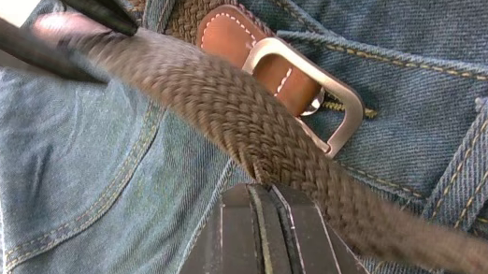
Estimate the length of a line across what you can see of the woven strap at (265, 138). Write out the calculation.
Real size ≈ 13.8 cm
Edges: (111, 35), (466, 273)
Apparent size = √((466 - 111)² + (273 - 35)²) = 427 px
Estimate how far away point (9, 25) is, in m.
0.130
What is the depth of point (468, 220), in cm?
10.5
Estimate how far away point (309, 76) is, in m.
0.127
